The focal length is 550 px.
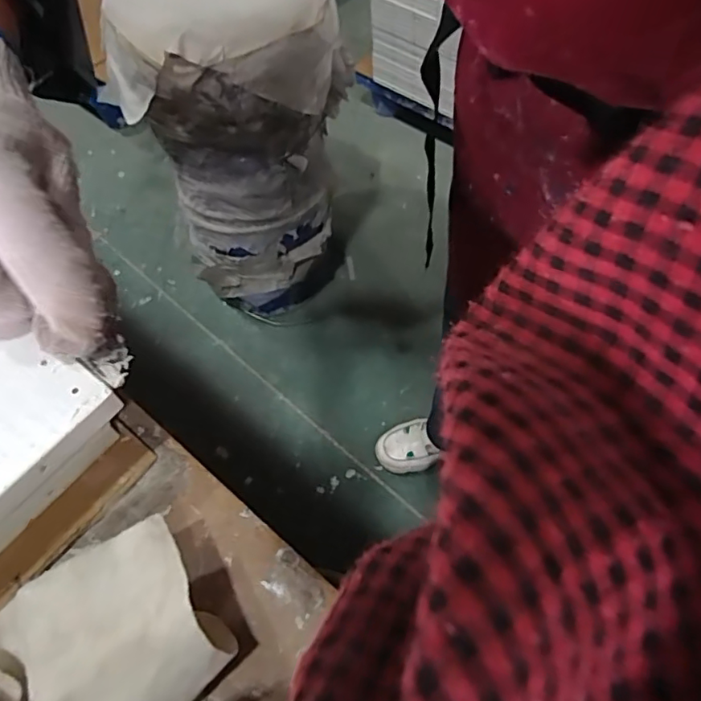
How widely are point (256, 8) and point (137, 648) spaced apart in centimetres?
77.7

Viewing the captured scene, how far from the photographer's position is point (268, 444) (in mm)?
1106

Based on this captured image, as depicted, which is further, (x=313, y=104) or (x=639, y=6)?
(x=313, y=104)

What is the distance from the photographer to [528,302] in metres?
0.07

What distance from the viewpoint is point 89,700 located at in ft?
0.62

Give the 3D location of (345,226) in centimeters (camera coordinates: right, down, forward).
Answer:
(-1.3, -30.7, 133.4)

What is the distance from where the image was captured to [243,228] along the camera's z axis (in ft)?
3.34

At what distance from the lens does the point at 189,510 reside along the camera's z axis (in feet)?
0.80

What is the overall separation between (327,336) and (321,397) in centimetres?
14.9

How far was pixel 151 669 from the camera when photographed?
0.613 ft

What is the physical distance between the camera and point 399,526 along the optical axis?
1.00 meters

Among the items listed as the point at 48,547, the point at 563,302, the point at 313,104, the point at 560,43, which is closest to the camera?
the point at 563,302

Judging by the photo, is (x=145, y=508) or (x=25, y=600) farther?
(x=145, y=508)

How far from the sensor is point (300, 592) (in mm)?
227

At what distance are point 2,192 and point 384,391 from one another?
0.97 meters

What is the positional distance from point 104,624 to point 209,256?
985mm

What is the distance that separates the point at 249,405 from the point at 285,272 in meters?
0.28

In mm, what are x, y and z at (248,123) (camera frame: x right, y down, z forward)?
(-153, -339, 804)

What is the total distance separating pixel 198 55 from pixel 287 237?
403 mm

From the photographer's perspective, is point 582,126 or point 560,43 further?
point 582,126

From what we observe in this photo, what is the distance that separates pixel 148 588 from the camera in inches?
7.72

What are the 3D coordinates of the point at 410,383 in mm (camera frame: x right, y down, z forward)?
(123, 65, 1137)

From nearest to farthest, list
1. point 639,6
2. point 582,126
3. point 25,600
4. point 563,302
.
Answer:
1. point 563,302
2. point 639,6
3. point 25,600
4. point 582,126
